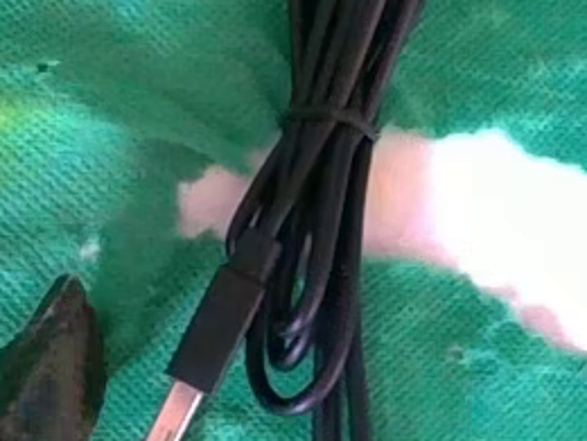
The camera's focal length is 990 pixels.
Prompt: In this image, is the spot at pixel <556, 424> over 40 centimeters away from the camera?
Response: no

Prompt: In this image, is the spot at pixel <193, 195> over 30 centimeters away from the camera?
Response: no

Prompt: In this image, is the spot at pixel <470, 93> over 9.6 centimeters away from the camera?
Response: yes

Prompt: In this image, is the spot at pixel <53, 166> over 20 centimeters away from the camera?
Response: no

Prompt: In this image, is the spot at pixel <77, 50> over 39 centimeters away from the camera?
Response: no

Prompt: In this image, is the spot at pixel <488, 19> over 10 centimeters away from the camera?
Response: yes

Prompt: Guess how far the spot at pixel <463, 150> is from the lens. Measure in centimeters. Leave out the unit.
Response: 18.6

